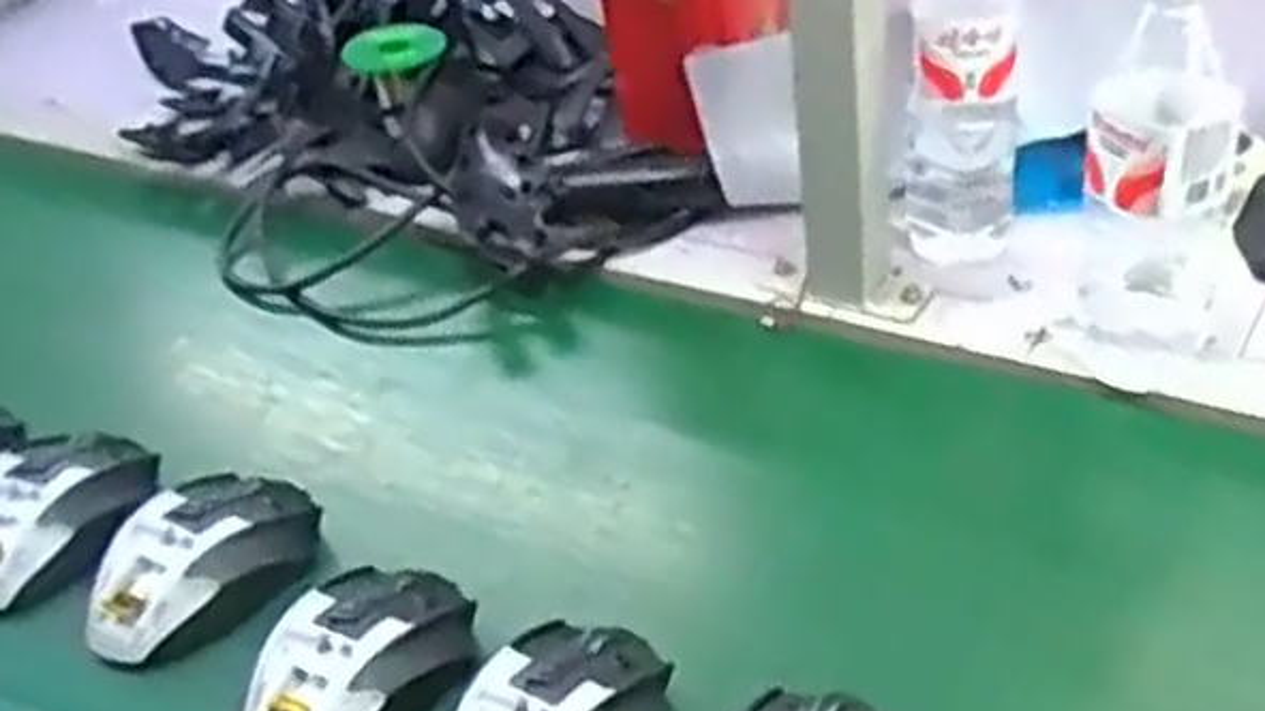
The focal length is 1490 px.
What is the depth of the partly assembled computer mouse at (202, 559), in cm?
69.6
